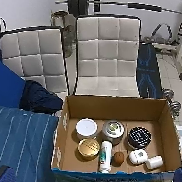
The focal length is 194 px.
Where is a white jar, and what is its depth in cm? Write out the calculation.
Location: (86, 127)
Edge pixels: (75, 128), (97, 128)
Span in the image = 97 − 75 = 22 px
Physical span ≈ 6.8 cm
Distance = focal length × physical span ÷ span in the image = 194 × 6.8 ÷ 22 = 60.0 cm
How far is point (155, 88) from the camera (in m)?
1.62
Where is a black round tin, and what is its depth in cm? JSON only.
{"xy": [138, 136], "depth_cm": 59.3}
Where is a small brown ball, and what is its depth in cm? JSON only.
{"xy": [118, 158], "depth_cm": 55.8}
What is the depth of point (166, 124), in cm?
58.9
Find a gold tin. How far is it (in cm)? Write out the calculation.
Location: (88, 148)
Edge pixels: (77, 149), (99, 149)
Span in the image = 99 − 77 = 22 px
Physical span ≈ 6.4 cm
Distance = focal length × physical span ÷ span in the image = 194 × 6.4 ÷ 22 = 56.4 cm
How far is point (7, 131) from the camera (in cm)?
62.4
